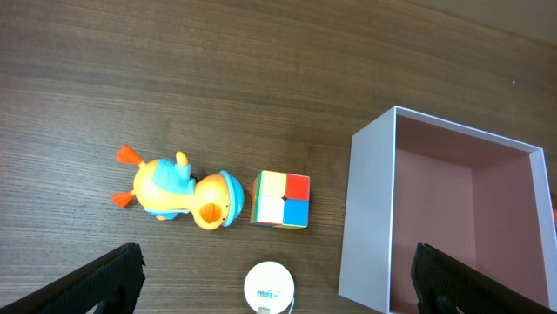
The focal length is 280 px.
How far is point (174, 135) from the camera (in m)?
0.316
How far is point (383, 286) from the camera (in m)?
0.232
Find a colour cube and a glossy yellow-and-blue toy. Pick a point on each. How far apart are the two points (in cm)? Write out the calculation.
Colour cube: pixel (281, 188), depth: about 27.5 cm
Glossy yellow-and-blue toy: pixel (169, 194), depth: about 25.2 cm
Difference in the image plane: about 10.1 cm
Depth difference = 27.5 - 25.2 = 2.3 cm
Straight-line distance = sqrt(difference in the image plane^2 + depth difference^2) = sqrt(10.1^2 + 2.3^2) = 10.4 cm
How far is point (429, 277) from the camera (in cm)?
8.5
